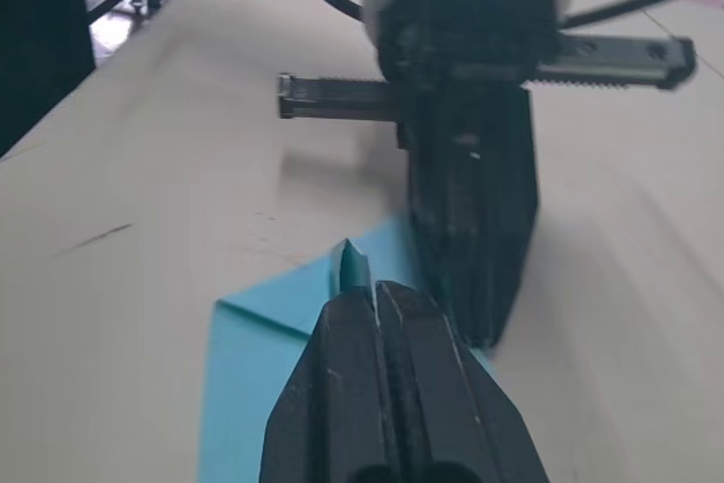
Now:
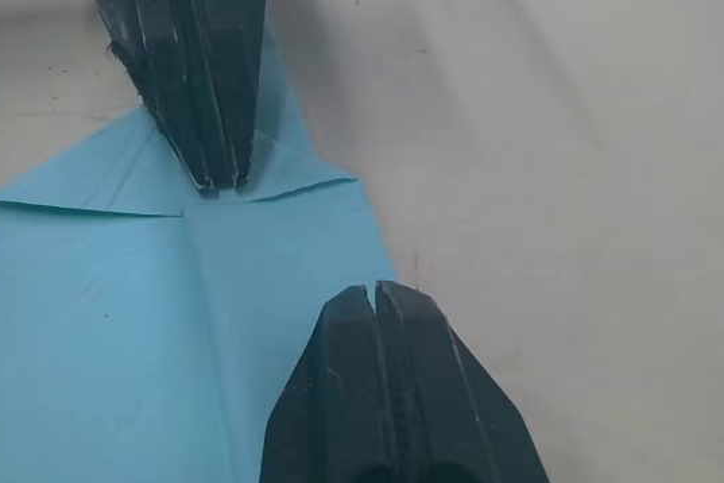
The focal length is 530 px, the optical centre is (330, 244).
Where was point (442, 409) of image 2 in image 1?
on the gripper
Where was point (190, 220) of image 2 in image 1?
hidden
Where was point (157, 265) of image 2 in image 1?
hidden
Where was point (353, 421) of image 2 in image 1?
on the gripper
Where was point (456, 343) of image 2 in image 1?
on the gripper
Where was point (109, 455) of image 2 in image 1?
out of view
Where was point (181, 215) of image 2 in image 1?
hidden
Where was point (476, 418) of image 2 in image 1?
on the gripper
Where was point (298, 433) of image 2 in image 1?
on the gripper
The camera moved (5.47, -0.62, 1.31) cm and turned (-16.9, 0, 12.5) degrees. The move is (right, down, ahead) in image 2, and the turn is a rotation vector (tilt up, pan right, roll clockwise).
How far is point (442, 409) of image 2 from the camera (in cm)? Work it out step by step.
In image 1: it moves with the camera, so can't triangulate
Estimated depth ≈ 6.2 cm
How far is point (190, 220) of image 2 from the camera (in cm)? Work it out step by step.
In image 1: hidden, so can't triangulate
Estimated depth ≈ 11.2 cm
